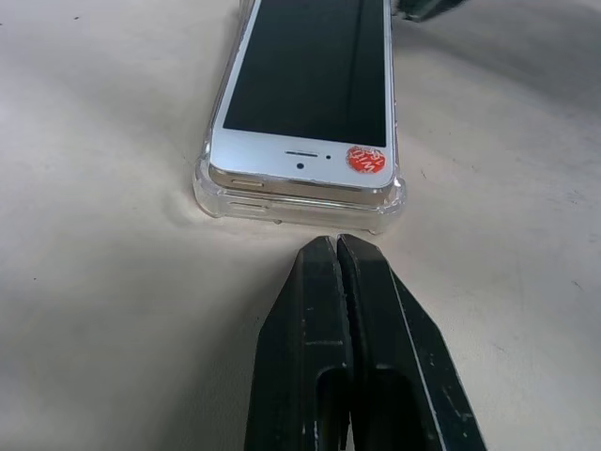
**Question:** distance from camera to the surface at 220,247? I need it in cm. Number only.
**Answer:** 10.9

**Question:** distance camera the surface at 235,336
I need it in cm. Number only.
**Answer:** 9.5

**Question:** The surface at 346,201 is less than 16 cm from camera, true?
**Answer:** Yes.

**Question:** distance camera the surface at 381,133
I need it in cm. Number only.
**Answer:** 11.3

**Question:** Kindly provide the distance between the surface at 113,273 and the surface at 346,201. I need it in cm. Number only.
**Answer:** 6.8

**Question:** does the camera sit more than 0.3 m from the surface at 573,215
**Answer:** No.

